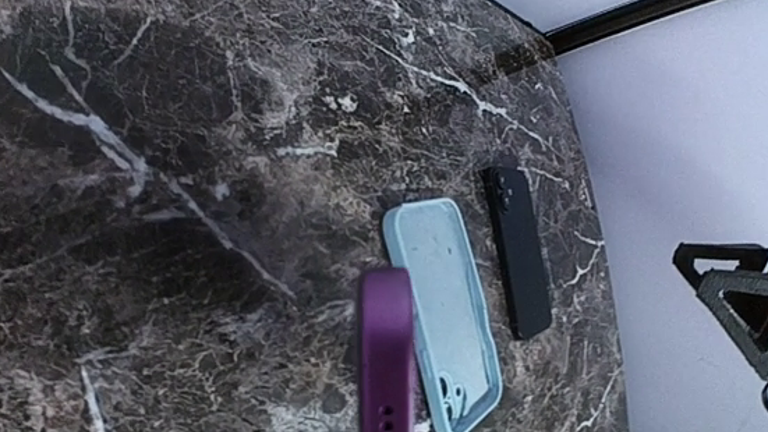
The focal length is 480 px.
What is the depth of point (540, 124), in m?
0.505
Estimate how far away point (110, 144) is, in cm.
17.3
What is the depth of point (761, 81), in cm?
48.5
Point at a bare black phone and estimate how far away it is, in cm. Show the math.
Location: (516, 229)
Endpoints: (503, 167), (535, 333)
Span in pixels = sqrt((535 - 503)**2 + (333 - 167)**2) = 169 px
Real span ~ 14.4 cm
Depth = focal length * real span / span in pixels = 480 * 14.4 / 169 = 40.9 cm
